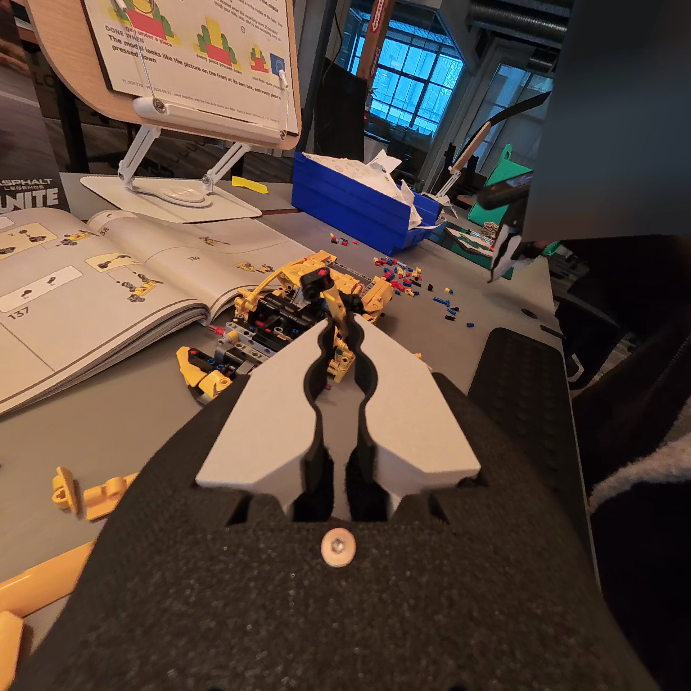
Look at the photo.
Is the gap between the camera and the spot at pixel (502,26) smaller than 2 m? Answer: no
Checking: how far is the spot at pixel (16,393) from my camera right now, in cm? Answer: about 17.1 cm
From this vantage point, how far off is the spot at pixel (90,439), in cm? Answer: about 17.0 cm
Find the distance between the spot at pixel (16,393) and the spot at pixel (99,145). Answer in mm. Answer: about 3208 mm
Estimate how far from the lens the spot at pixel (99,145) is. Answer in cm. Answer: about 230.6 cm
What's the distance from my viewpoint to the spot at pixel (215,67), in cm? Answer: about 36.1 cm
